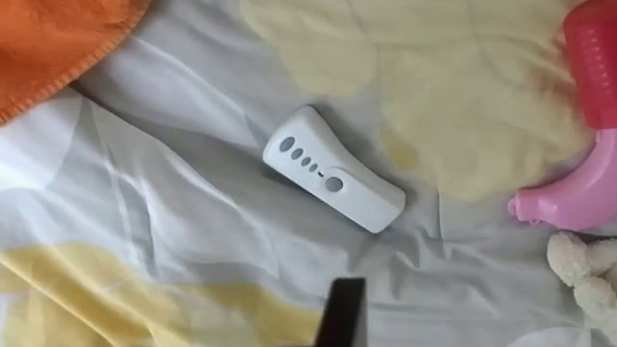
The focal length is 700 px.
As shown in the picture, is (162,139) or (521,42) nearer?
(521,42)

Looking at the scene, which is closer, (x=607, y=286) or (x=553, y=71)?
(x=553, y=71)

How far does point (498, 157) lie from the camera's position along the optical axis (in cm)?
60.2

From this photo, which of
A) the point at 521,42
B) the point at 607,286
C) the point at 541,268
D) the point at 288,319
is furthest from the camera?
the point at 288,319

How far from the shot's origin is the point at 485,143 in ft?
1.968

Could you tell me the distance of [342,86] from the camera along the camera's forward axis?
0.596 m

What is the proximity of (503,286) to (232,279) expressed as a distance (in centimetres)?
25.6

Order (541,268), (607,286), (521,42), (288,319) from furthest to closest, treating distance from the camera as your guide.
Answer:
1. (288,319)
2. (541,268)
3. (607,286)
4. (521,42)

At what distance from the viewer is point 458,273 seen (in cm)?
65.2

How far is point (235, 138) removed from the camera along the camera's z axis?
63.0 centimetres

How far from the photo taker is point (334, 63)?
0.587 meters

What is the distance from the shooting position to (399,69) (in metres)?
0.581

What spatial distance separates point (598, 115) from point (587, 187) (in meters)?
0.079

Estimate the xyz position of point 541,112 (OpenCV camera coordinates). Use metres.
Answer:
(0.196, -0.052, 0.576)

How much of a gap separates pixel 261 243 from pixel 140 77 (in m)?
0.174

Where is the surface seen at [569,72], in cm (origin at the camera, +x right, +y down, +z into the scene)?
(21.3, -8.4, 55.8)

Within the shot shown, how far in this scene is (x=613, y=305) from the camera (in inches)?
23.29

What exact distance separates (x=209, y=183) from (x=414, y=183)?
0.177 meters

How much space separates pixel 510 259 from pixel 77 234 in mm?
384

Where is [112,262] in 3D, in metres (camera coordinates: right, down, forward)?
(-0.167, 0.078, 0.638)

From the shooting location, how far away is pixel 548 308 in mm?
654

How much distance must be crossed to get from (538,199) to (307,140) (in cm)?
20.8

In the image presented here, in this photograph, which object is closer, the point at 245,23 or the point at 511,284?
the point at 245,23
